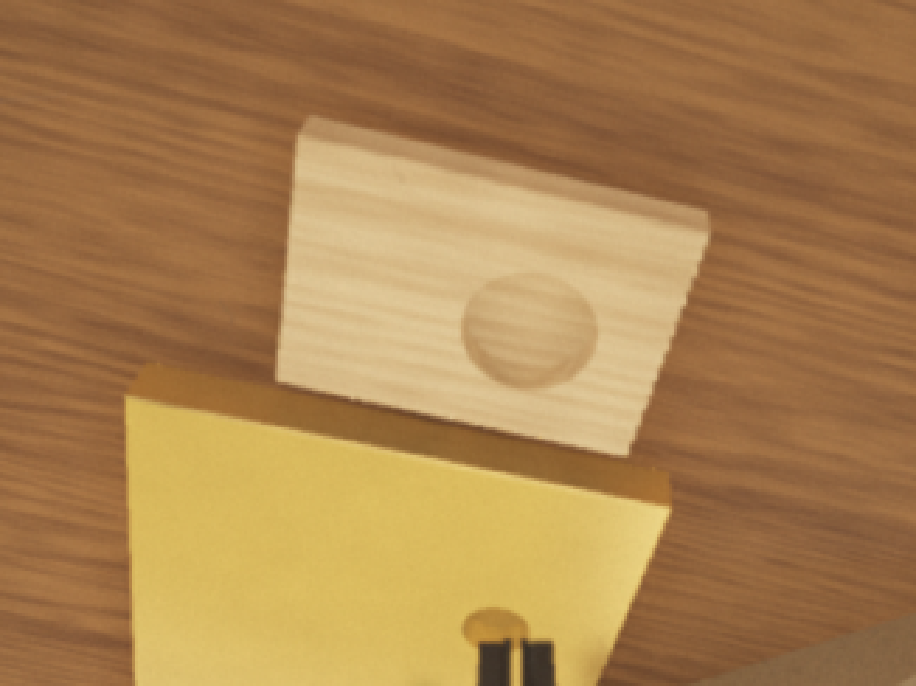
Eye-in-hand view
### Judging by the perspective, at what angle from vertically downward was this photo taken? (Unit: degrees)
34°

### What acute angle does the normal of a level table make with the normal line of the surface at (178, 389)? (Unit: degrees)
90°

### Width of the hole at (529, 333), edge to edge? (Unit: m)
0.027 m

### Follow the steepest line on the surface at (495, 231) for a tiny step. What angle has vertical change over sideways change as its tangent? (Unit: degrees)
0°

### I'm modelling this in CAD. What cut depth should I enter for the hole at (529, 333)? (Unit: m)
0.008 m

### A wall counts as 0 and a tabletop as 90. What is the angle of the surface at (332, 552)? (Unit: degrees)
90°

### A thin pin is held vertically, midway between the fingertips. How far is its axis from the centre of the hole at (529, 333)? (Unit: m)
0.003 m

